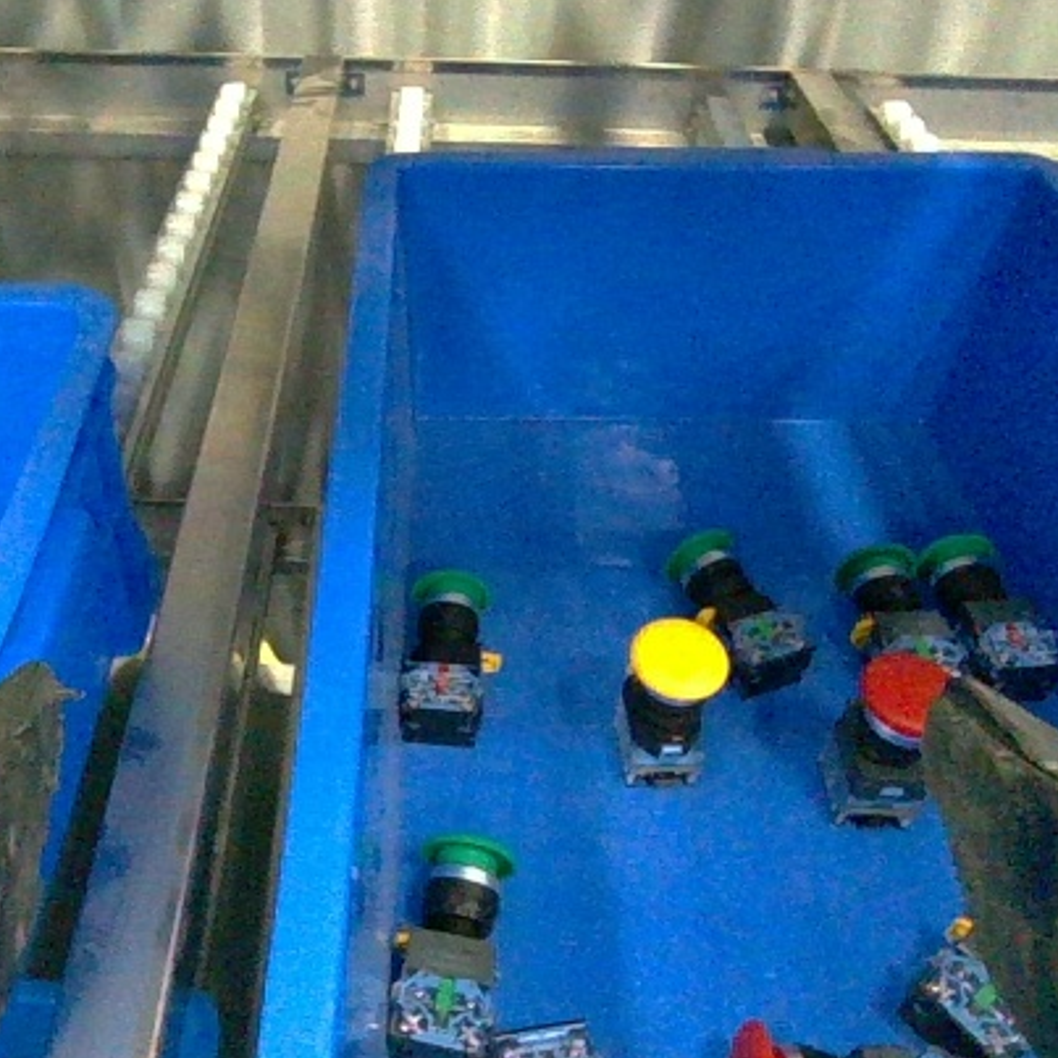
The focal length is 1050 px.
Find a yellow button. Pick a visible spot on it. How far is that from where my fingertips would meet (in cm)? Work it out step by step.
Where the fingertips would meet: pixel (476, 692), depth ≈ 10.2 cm
Yellow button: pixel (676, 662), depth ≈ 41.5 cm
Forward = object depth - fingertip depth = 41.5 - 10.2 = 31.3 cm
Right of the fingertips ≈ 10.6 cm
Down from the fingertips ≈ 5.4 cm
Straight-line distance = sqrt(forward^2 + right^2 + down^2) = sqrt(31.3^2 + 10.6^2 + 5.4^2) = 33.5 cm
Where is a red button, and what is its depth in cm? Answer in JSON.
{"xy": [904, 697], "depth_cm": 39.7}
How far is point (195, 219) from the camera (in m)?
0.822
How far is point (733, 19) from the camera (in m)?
0.966
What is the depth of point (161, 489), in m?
0.605
